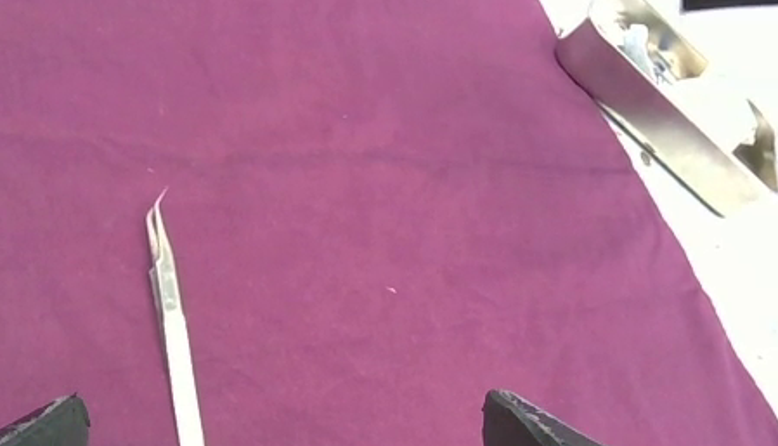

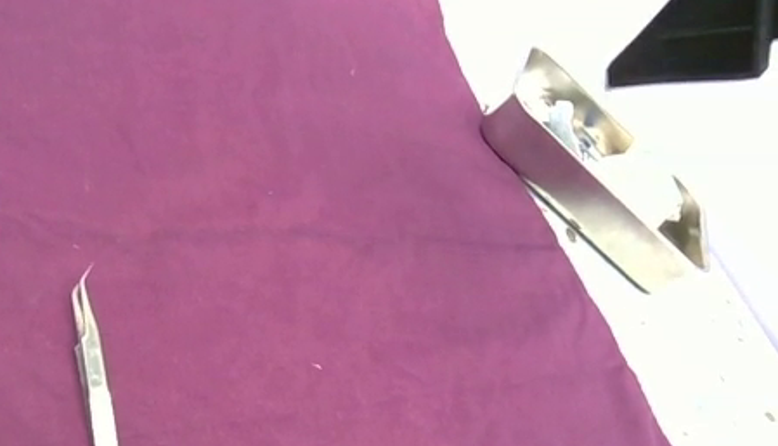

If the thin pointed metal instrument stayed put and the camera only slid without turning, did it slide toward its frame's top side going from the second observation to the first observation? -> No
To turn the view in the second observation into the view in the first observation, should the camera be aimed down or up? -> Down
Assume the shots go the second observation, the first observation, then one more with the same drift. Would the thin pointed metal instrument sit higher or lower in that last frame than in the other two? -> Higher
